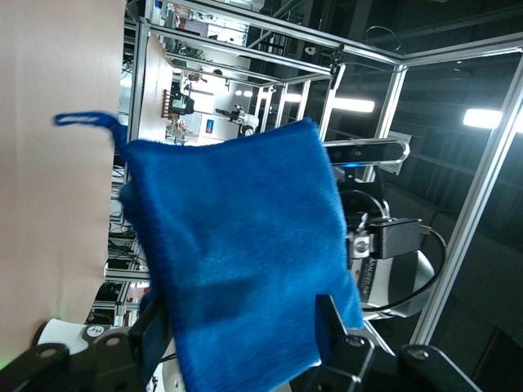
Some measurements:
> Give the two-axis move, ignoring depth, that centers the gripper on the towel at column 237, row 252. Use cm. No need to be exact. Leave out the unit. Count left and up as positive.
+0, +4
> What's the z-distance of the towel from the camera in cm? No need to be exact. Leave out the unit.
16
